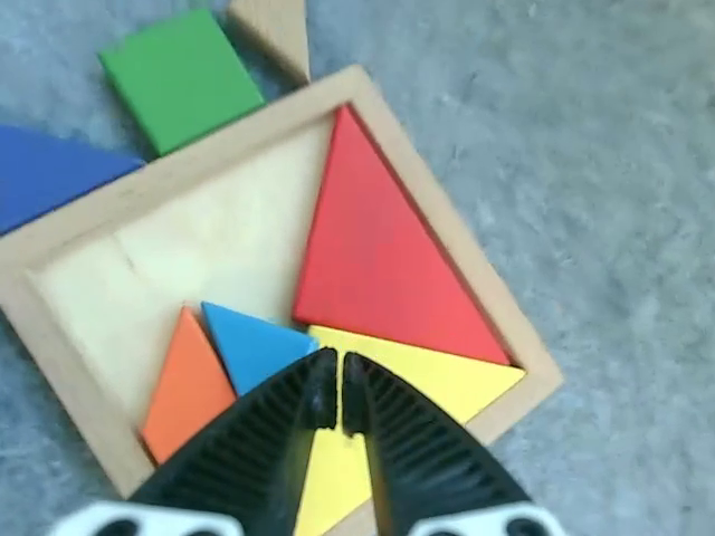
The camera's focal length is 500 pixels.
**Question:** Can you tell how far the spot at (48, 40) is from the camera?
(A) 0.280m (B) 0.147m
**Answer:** B

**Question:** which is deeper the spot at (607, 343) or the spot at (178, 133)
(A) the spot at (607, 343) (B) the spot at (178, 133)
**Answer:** A

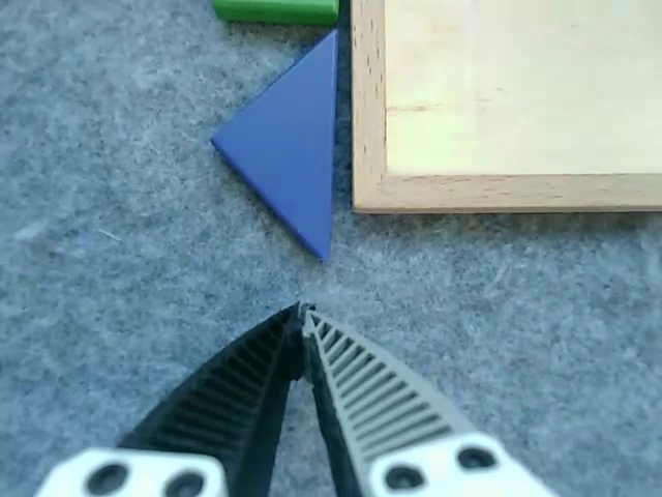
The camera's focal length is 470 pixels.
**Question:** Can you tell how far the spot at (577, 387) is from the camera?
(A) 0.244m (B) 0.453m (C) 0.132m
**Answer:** C

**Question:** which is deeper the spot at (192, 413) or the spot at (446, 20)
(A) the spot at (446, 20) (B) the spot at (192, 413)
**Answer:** A

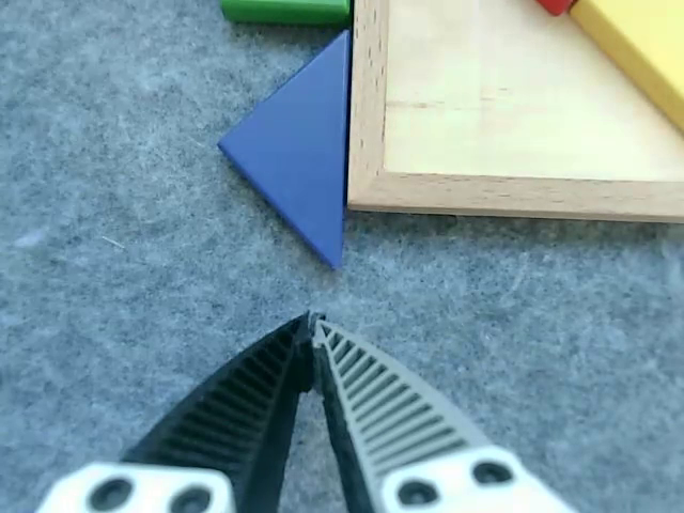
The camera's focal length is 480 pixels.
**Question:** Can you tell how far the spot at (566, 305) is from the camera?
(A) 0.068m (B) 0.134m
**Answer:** B

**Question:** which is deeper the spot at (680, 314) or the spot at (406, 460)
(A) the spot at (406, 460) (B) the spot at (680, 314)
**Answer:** B

